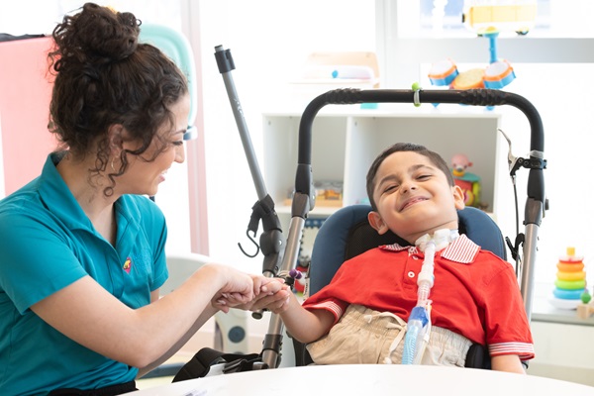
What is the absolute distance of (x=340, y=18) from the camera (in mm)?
3285

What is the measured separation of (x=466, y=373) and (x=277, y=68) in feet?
7.61

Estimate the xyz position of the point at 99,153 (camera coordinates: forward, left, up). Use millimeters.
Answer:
(1331, 325, 72)

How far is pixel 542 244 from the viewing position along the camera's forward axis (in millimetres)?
3217

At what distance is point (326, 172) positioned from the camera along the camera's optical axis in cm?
320

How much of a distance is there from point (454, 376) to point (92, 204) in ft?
2.20

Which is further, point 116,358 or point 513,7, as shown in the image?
point 513,7

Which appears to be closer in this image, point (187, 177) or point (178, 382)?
point (178, 382)

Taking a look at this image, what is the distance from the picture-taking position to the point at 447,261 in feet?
5.39

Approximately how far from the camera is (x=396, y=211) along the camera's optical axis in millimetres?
1716

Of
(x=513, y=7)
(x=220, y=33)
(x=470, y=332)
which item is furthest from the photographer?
(x=220, y=33)

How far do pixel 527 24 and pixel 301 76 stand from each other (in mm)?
846

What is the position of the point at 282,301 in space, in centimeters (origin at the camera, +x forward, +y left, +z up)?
(153, 3, -20)

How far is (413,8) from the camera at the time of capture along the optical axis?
3.28m

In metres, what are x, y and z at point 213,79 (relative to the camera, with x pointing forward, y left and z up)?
(3.43, 0.36, 0.50)

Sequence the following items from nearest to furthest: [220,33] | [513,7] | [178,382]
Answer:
[178,382] < [513,7] < [220,33]

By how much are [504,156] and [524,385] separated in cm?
168

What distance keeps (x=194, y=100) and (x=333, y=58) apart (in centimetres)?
96

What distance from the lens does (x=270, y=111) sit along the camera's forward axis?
9.63ft

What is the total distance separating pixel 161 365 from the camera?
2.91 m

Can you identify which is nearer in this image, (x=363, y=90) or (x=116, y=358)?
(x=116, y=358)

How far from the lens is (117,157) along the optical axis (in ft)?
4.41

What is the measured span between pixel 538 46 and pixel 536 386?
2231mm
